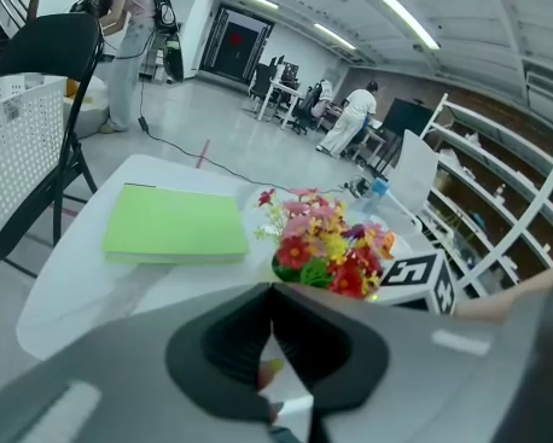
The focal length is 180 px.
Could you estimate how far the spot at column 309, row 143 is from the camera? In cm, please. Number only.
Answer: 317.1
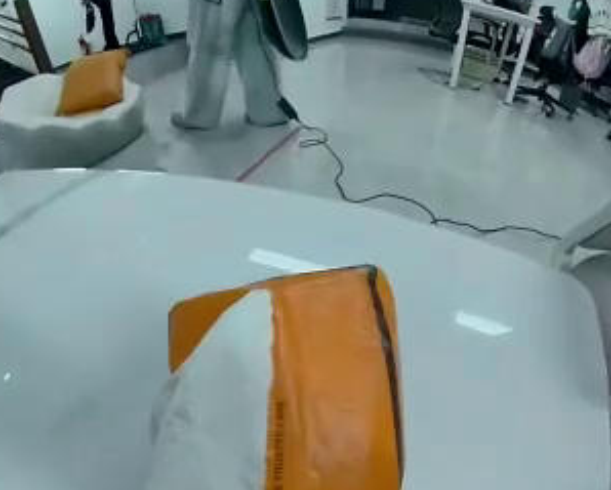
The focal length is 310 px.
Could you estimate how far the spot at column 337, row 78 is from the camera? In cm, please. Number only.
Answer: 257.1
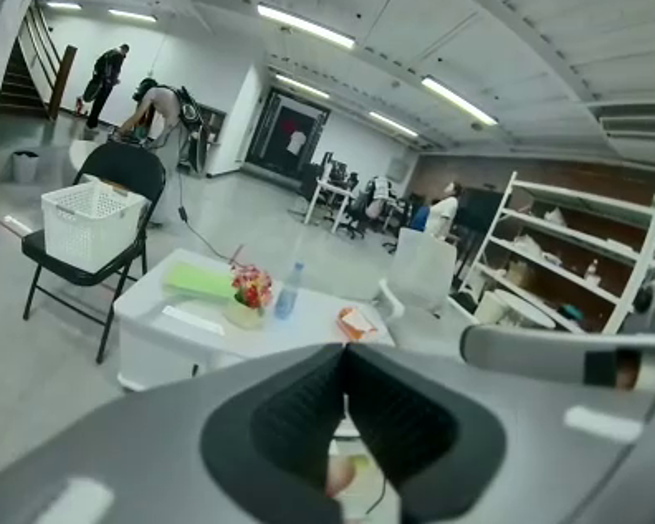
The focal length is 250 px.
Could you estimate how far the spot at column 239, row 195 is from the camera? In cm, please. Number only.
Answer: 403.3
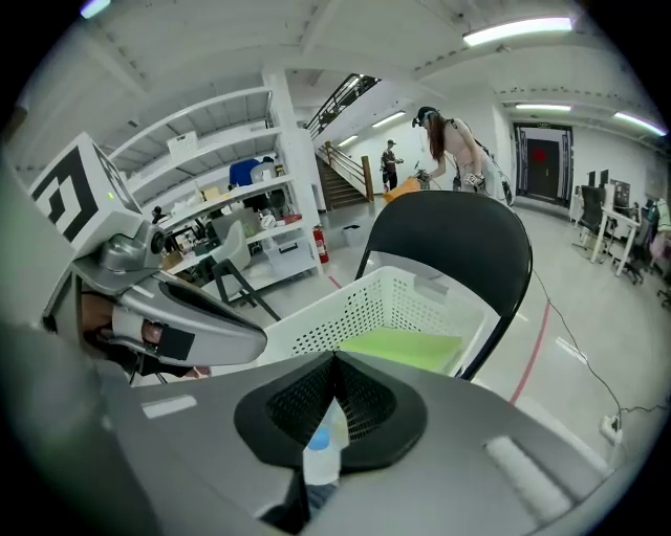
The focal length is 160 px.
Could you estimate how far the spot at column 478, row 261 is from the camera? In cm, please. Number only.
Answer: 23.8
